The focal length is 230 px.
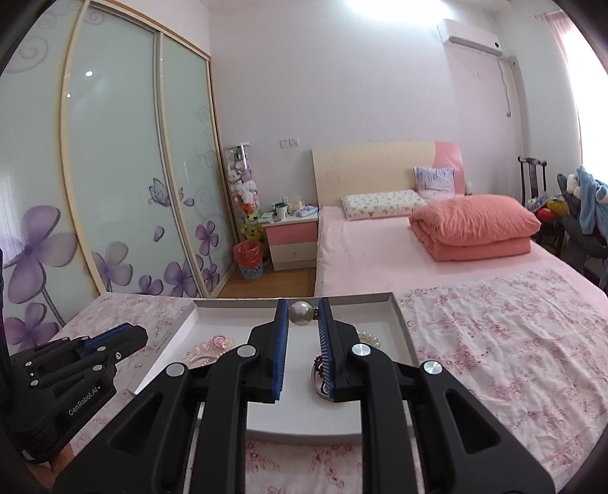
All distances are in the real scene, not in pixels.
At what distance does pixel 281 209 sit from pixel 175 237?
935mm

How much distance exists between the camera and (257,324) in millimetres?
337

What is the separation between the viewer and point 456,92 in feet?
5.25

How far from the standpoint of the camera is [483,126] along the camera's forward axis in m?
1.68

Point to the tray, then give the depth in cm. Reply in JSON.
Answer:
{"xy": [403, 327], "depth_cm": 25.5}

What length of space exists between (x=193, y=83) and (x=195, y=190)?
3.243ft

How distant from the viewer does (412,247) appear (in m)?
1.17

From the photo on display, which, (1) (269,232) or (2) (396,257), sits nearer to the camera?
(2) (396,257)

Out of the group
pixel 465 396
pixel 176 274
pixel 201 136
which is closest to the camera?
pixel 465 396

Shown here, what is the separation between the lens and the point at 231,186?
6.592ft

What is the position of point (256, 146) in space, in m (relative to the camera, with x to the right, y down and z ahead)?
(-0.446, -0.938, 2.035)

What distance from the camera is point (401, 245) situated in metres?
1.22

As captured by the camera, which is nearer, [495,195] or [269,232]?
[495,195]

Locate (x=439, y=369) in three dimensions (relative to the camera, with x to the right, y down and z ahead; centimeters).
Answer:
(4.5, 4.1, 6.0)

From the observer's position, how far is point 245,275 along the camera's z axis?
2.01 m

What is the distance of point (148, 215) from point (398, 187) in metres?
1.99

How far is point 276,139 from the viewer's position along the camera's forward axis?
1997 millimetres

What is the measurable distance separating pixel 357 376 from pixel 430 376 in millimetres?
25
